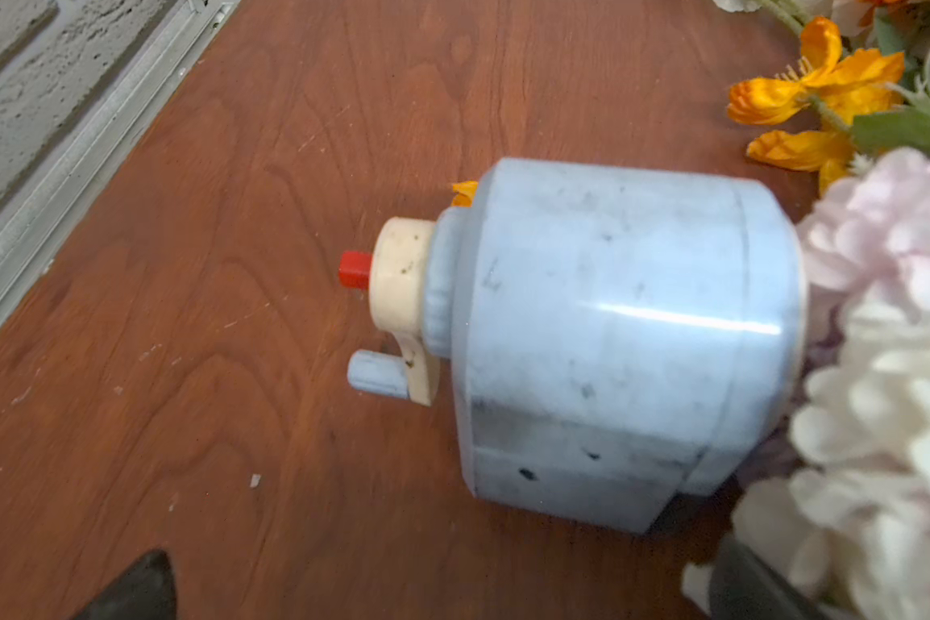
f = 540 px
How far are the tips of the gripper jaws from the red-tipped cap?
About 0.063m straight-line.
